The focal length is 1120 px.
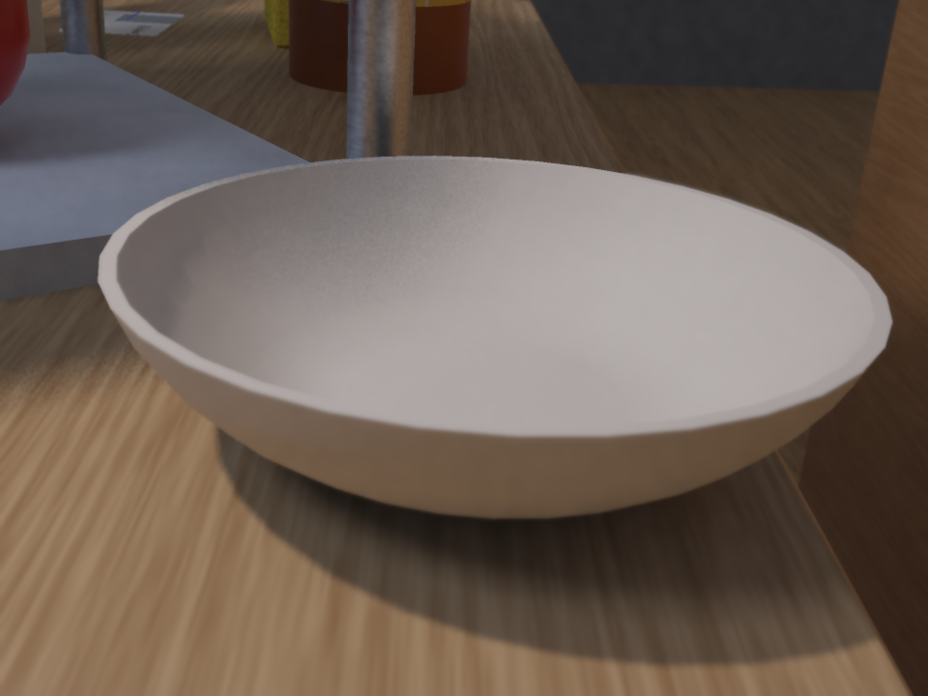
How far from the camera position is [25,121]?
1.264 ft

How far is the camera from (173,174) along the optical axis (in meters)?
0.34

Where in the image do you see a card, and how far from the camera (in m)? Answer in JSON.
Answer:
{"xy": [137, 23], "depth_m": 0.663}

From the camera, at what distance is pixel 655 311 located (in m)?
0.26

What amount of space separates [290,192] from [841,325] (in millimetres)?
127

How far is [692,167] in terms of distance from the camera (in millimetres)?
2834

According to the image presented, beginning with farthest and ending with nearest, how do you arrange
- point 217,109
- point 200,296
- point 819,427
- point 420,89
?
point 819,427
point 420,89
point 217,109
point 200,296

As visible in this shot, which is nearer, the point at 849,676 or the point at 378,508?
the point at 849,676

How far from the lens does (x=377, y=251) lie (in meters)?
0.27

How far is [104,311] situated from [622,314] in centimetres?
12.4

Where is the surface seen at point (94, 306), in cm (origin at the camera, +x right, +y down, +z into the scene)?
(-9.0, -1.0, 27.3)

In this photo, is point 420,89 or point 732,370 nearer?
point 732,370

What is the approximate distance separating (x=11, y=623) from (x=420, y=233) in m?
0.14

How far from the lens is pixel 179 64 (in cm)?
56.1

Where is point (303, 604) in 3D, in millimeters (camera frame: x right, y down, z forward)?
(-25, 39, 172)

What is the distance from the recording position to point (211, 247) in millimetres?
241

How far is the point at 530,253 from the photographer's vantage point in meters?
0.28
